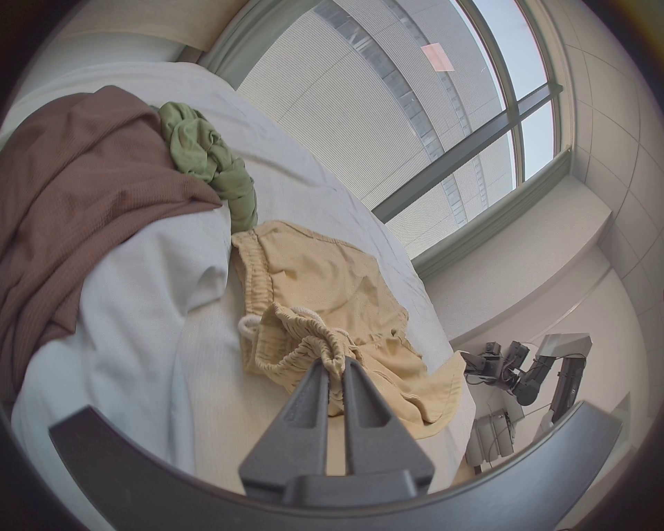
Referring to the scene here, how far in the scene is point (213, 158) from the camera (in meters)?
0.170

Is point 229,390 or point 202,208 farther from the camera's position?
point 202,208

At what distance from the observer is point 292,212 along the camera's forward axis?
0.356 metres

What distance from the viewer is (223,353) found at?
133mm

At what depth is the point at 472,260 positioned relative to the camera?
1728 mm

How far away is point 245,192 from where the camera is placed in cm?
19.4

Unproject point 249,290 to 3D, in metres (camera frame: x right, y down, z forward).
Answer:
(-0.079, 0.024, 0.161)

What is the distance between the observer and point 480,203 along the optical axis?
1.476 m

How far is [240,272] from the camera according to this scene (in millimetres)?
183

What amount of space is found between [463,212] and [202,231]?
6.860 ft

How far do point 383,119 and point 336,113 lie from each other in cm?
32.1

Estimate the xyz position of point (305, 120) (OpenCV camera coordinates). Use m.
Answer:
(-0.164, -0.887, 0.904)

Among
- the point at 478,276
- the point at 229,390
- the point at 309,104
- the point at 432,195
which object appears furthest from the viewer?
the point at 478,276

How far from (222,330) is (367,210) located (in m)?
1.135

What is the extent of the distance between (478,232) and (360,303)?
1990 millimetres

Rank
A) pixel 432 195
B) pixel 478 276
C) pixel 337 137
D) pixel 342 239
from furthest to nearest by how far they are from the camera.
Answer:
1. pixel 478 276
2. pixel 432 195
3. pixel 337 137
4. pixel 342 239

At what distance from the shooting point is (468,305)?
1.634 metres

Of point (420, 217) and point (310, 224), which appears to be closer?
point (310, 224)

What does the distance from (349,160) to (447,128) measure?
852mm

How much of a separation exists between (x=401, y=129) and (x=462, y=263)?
62.35 inches

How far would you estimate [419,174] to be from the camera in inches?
51.19

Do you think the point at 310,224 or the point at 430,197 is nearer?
the point at 310,224

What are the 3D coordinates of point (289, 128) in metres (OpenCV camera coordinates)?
(-0.260, -0.846, 0.920)
